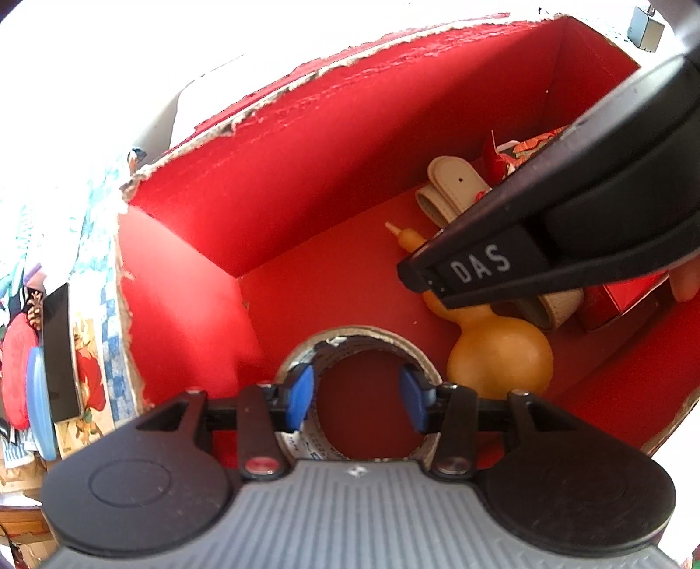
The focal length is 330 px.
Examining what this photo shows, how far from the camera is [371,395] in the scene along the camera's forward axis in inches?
7.91

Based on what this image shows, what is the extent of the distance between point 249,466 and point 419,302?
0.170 m

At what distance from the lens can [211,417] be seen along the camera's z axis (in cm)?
8.8

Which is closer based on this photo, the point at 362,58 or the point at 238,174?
the point at 362,58

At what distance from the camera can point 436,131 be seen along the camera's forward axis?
0.634 ft

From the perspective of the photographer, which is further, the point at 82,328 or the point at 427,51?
the point at 82,328

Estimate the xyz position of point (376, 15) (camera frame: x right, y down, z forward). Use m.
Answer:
(0.023, -0.398, 0.345)

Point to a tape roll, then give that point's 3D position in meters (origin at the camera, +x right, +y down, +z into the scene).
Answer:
(355,335), at (-0.002, 0.020, 0.145)

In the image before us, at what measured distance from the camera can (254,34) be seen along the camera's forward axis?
365mm

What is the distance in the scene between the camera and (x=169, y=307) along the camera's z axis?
13.3 centimetres

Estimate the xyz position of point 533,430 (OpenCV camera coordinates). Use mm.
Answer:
(43, 35, 67)

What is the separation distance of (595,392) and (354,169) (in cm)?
19.9

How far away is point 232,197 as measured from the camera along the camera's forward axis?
0.556 ft

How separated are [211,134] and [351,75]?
0.071 meters

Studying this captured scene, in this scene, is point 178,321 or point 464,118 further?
point 464,118

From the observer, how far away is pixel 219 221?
0.181m

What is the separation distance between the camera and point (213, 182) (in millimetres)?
152

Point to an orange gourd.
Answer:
(499,355)

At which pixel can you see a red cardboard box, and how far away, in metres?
[306, 184], 0.190 metres

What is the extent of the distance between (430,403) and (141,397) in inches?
3.81
